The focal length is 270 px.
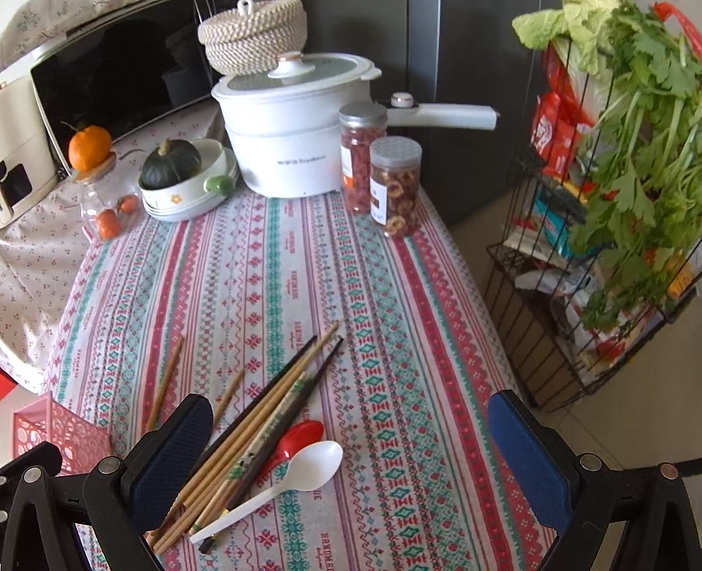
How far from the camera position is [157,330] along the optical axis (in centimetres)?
34.2

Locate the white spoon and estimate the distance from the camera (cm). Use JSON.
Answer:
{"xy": [307, 466], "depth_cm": 24.3}

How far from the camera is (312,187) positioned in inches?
17.67

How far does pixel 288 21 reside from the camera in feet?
1.094

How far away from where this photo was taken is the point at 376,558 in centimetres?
19.6

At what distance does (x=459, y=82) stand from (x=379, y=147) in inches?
13.77

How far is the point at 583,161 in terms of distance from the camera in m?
0.280

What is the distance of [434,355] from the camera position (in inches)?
12.22

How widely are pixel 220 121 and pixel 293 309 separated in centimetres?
53.9

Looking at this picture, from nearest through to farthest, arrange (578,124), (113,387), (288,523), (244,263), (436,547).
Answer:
(436,547) < (288,523) < (578,124) < (113,387) < (244,263)

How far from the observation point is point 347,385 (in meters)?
0.299

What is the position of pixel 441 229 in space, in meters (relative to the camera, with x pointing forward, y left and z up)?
(0.425, -0.121, 0.089)

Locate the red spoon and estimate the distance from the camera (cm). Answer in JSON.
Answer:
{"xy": [301, 435], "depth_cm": 26.6}

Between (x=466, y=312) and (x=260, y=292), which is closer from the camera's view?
(x=466, y=312)

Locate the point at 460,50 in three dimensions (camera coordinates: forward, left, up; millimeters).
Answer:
(452, -200, 454)

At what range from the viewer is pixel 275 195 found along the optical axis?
46.5cm

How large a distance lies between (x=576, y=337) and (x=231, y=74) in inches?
25.54

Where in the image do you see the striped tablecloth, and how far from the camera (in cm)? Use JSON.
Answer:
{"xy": [395, 330], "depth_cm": 33.4}

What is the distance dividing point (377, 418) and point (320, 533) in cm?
11.6
